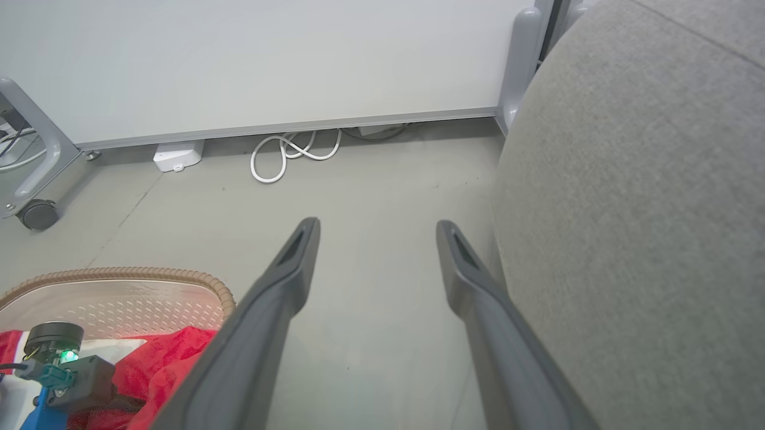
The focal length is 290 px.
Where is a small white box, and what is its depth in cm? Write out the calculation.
Location: (176, 157)
Edge pixels: (153, 159), (201, 155)
Span in the image = √((201 - 153)² + (159 - 155)²) = 48 px
True span ≈ 10.1 cm
Distance = focal length · true span / span in the image = 290 · 10.1 / 48 = 61.0 cm
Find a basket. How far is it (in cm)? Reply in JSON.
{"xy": [119, 274], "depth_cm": 28.1}
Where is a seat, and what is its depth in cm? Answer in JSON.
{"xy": [645, 209], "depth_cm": 11.6}
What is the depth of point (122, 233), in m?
0.535
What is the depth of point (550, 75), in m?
0.209
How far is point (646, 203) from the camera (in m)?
0.116
